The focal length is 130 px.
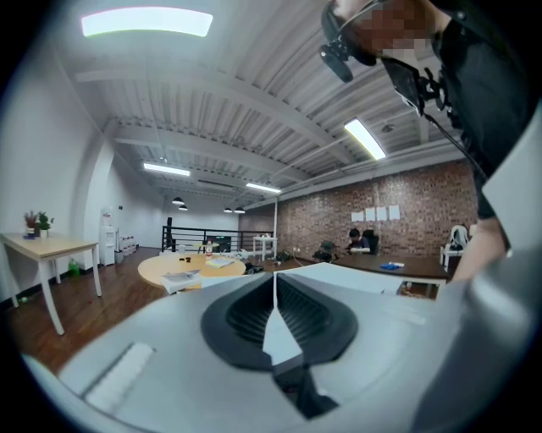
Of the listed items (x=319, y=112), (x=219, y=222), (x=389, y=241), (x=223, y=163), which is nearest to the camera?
(x=319, y=112)

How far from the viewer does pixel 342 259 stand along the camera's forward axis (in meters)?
1.429

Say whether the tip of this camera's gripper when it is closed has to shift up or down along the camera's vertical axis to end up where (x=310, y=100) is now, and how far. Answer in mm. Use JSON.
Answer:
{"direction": "up", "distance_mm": 1664}

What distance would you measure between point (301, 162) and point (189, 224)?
15.201ft

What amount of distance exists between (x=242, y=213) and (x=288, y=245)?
7.364 feet

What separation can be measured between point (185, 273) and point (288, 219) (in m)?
4.407

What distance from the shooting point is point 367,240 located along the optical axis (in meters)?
2.188

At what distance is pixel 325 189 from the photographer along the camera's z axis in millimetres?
3680

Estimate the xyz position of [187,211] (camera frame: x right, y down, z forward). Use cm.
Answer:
(-340.0, 1.4, 459.5)

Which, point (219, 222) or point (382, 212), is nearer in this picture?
point (382, 212)

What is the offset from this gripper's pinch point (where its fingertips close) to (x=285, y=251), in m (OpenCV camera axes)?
(0.504, 1.502, 4.703)

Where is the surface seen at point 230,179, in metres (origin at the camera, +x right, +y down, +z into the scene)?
(-1.500, -1.147, 4.415)

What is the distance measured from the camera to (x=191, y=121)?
181.3 cm

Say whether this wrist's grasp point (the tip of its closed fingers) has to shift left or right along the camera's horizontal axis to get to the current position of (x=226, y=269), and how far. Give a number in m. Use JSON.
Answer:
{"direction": "left", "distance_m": 0.421}

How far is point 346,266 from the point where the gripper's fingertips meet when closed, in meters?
1.422

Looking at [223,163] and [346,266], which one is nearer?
[346,266]

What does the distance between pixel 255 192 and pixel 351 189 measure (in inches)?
134.57

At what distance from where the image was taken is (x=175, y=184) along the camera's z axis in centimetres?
414.0

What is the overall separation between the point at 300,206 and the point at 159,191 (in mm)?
5536

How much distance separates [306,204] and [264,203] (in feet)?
6.302

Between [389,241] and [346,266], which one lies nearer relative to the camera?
[346,266]

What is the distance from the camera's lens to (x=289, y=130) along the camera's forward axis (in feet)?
7.116

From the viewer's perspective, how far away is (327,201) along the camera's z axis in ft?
11.792

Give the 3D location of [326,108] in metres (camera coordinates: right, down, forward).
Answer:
(0.829, -1.589, 1.577)

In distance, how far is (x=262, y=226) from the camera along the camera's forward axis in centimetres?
531.1

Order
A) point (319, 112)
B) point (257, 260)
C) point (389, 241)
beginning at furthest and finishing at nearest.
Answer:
point (257, 260)
point (389, 241)
point (319, 112)

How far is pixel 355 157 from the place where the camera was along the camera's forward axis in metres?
2.745
